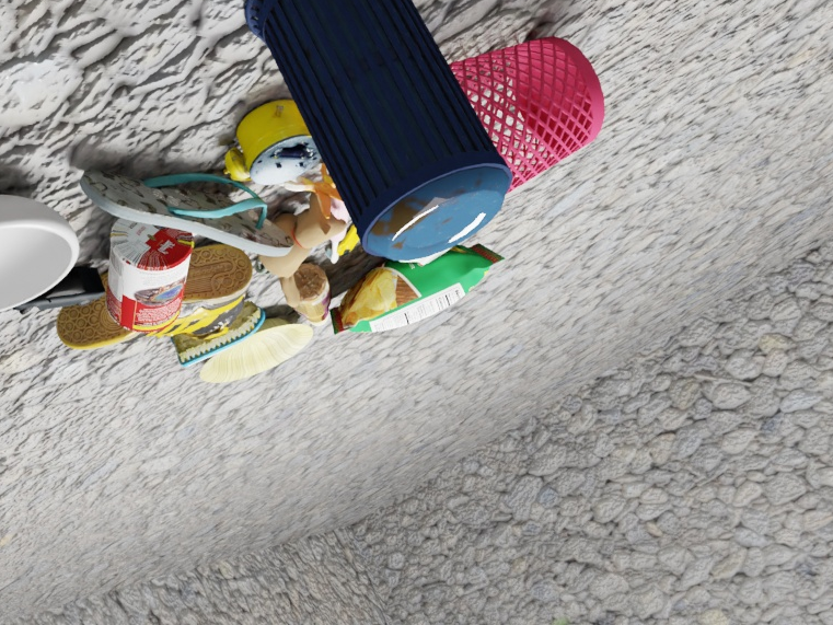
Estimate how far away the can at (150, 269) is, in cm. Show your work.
Edge pixels: (154, 226), (134, 331)
Real size ~ 11.7 cm
Apparent size = sqrt((154 - 134)**2 + (331 - 226)**2) = 107 px
Focal length ~ 1000 px
Depth = focal length * real size / apparent size = 1000 * 11.7 / 107 = 109.3 cm
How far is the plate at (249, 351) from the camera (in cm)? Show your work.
Edge pixels: (211, 382), (303, 323)
Real size ~ 16.7 cm
Apparent size = sqrt((303 - 211)**2 + (382 - 323)**2) = 109 px
Depth = focal length * real size / apparent size = 1000 * 16.7 / 109 = 153.2 cm
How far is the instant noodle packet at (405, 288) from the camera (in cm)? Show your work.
Edge pixels: (332, 308), (485, 274)
Real size ~ 22.7 cm
Apparent size = sqrt((485 - 332)**2 + (308 - 274)**2) = 157 px
Depth = focal length * real size / apparent size = 1000 * 22.7 / 157 = 144.6 cm
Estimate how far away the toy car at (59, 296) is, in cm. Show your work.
Edge pixels: (16, 309), (102, 279)
Real size ~ 10.0 cm
Apparent size = sqrt((102 - 16)**2 + (309 - 279)**2) = 91 px
Depth = focal length * real size / apparent size = 1000 * 10.0 / 91 = 109.9 cm
